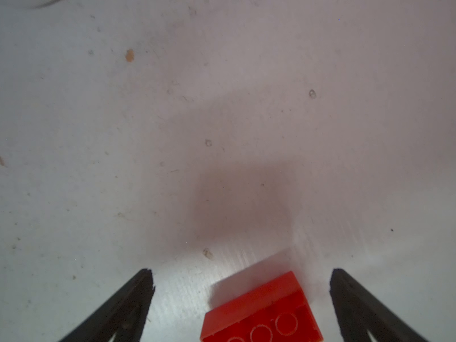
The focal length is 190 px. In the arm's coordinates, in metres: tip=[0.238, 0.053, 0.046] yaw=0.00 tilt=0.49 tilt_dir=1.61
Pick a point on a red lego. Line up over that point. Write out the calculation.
Red lego: at (270, 315)
Spot straight below the gripper: (238, 250)
Gap right in the picture ≈ 0.018 m
Gap up in the picture ≈ -0.026 m
Picture right, in the arm's axes = (cos(yaw), sin(yaw)) = (cos(0.00), sin(0.00)) = (1.000, 0.000)
Picture up, in the arm's axes = (-sin(yaw), cos(yaw)) = (0.000, 1.000)
Move = gap right × picture right + gap up × picture up = 0.018 × (1.000, 0.000) + (-0.026) × (0.000, 1.000) = (0.018, -0.026) m
Goal = tip + move = (0.238, 0.053) + (0.018, -0.026) = (0.256, 0.027) m
Length of the move = √(0.018² + (-0.026)²) = 0.032 m
Lined up before the move (within 0.02 m)? 0.032 ≥ 0.02, so no
